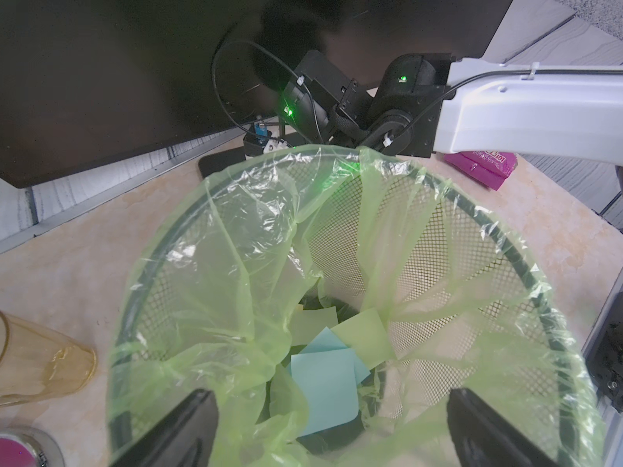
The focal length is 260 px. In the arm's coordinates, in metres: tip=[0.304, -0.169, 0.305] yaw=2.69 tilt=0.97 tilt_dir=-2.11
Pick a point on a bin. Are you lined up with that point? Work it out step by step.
Bin: pixel (426, 250)
Where the gripper would land if lowered straight down: (296, 391)
Gap right in the picture ≈ 0.091 m
Gap up in the picture ≈ 0.090 m
Picture right, in the arm's axes = (cos(yaw), sin(yaw)) = (cos(2.69), sin(2.69)) = (-0.900, 0.436)
Picture up, in the arm's axes = (-sin(yaw), cos(yaw)) = (-0.436, -0.900)
Move = gap right * picture right + gap up * picture up = 0.091 * (-0.900, 0.436) + 0.090 * (-0.436, -0.900) = (-0.121, -0.041) m
Target = tip + move = (0.304, -0.169) + (-0.121, -0.041) = (0.183, -0.210) m
Distance to move = sqrt((-0.121)^2 + (-0.041)^2) = 0.128 m
Lined up (within 0.02 m)? 0.128 >= 0.02, so no
